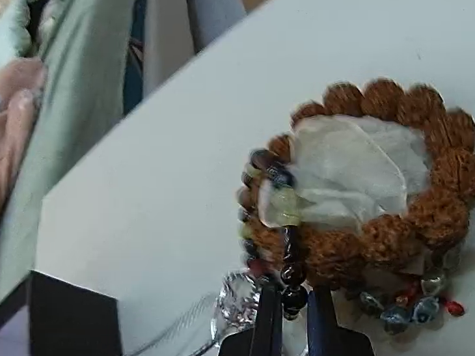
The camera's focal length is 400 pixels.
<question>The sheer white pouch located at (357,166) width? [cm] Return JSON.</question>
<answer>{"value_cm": 4.8}</answer>
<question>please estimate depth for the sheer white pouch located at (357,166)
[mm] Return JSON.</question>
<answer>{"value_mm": 132}</answer>
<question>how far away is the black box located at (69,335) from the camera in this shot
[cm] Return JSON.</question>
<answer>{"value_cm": 17.7}</answer>
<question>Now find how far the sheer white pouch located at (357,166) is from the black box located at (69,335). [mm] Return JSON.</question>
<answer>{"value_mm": 165}</answer>
